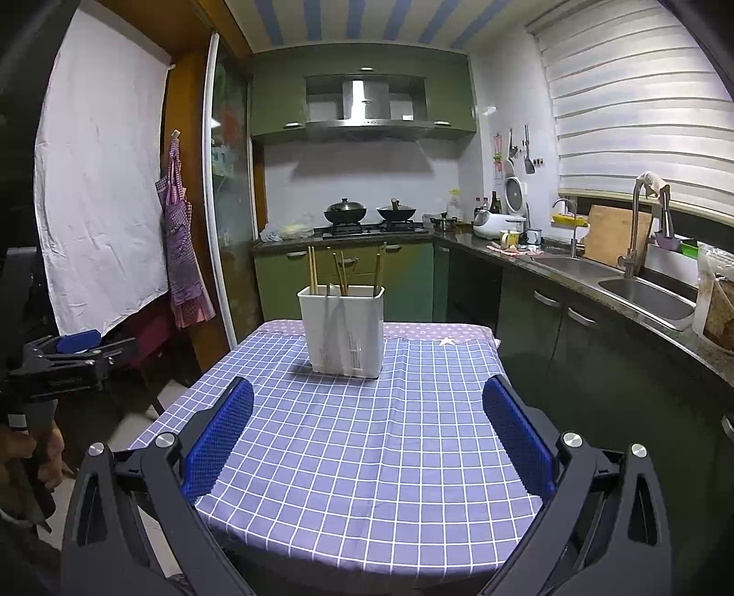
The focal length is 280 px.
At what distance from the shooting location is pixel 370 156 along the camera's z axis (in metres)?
2.21

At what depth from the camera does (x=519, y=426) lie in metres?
0.08

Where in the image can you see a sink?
(642, 294)

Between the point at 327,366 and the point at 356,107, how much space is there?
2.07 m

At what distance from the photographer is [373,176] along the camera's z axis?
2.27m

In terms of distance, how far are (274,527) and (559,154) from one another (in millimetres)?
1966

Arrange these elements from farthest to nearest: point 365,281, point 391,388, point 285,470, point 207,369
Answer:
point 365,281
point 207,369
point 391,388
point 285,470

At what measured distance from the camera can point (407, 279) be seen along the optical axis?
2.04 m

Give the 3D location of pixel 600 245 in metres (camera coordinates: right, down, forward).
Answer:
(1.119, -0.273, 0.967)

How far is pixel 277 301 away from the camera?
199.8 centimetres

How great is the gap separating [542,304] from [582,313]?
20.7cm

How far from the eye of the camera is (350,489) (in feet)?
0.93

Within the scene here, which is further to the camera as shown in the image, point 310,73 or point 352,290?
point 310,73

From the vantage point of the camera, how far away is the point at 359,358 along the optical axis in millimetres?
497

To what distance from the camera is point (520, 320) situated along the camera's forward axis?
1.00 metres

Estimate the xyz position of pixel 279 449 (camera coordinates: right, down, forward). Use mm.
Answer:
(-119, 207, 347)

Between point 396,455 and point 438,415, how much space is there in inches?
4.06

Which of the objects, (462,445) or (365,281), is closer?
(462,445)
